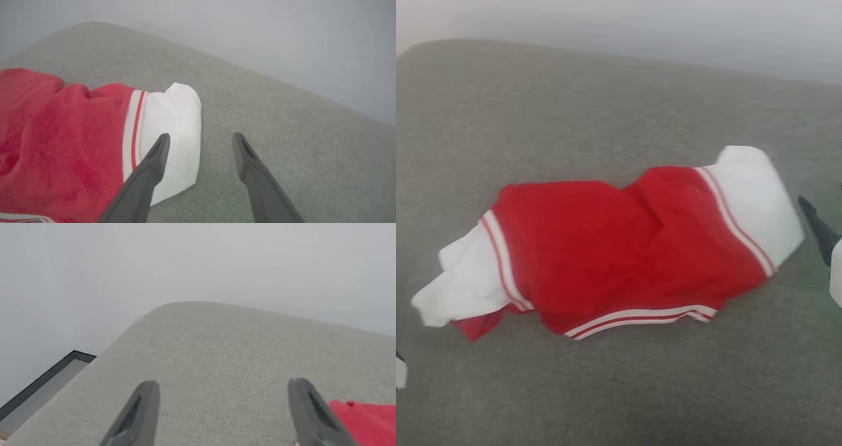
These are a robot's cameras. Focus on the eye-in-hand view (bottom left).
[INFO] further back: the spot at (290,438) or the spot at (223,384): The spot at (223,384).
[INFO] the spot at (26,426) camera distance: 0.314 m.
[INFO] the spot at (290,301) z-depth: 0.605 m.
